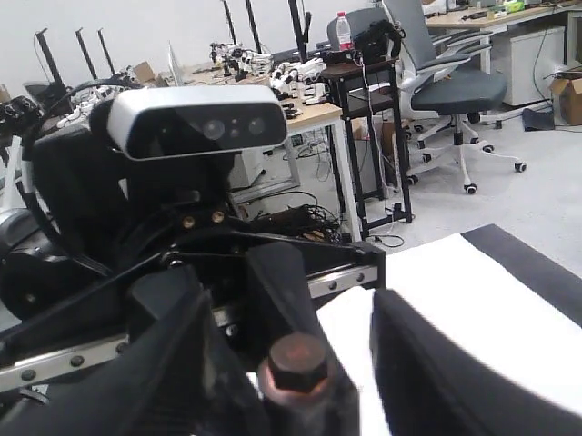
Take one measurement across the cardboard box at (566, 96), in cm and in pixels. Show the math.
Physical size ≈ 27.7 cm
Edge pixels: (566, 79), (566, 121)
Apparent size = 121 - 79 = 42 px
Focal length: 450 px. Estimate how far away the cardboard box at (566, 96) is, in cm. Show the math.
Depth = focal length * physical size / apparent size = 450 * 27.7 / 42 = 296.8 cm
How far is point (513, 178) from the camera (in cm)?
251.7
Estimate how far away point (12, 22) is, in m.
3.473
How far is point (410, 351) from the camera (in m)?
0.090
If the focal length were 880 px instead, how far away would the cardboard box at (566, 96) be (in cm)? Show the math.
Depth = focal length * physical size / apparent size = 880 * 27.7 / 42 = 580.4 cm
